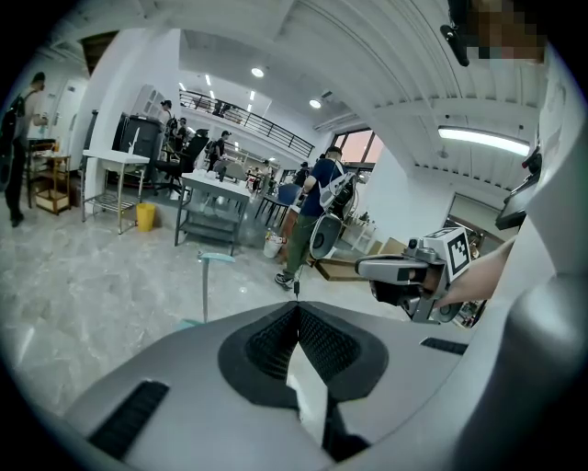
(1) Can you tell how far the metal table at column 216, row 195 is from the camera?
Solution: Roughly 123.9 centimeters.
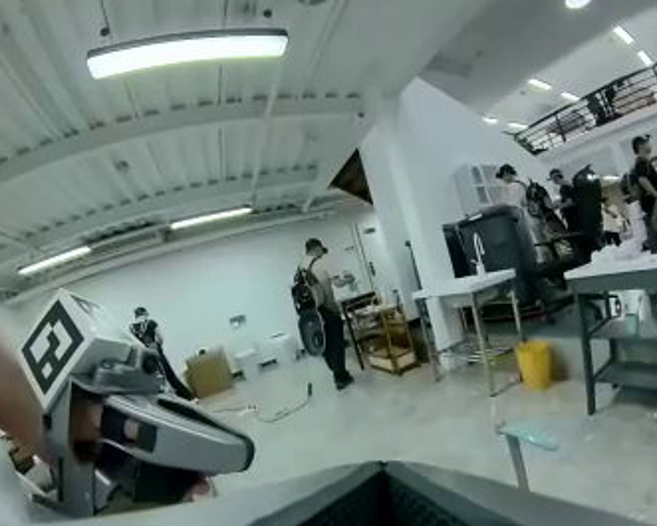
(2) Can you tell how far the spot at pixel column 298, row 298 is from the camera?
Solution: Roughly 310.9 centimeters.
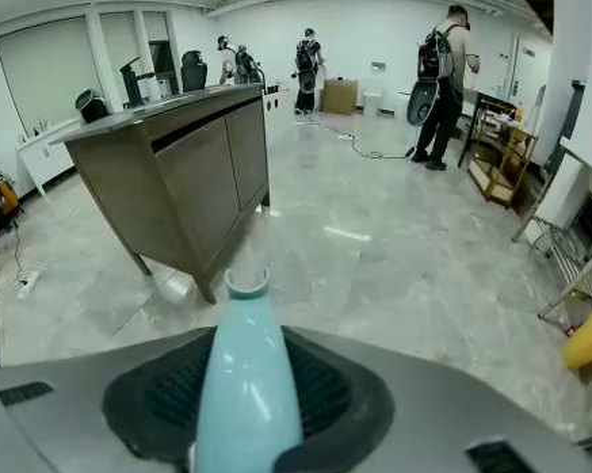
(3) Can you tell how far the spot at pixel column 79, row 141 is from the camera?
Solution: Roughly 35.3 centimeters.
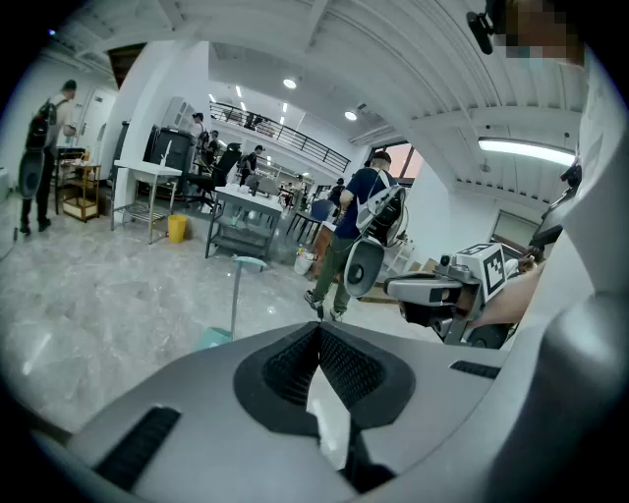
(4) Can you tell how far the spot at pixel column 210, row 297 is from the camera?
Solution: Roughly 101.3 centimeters.
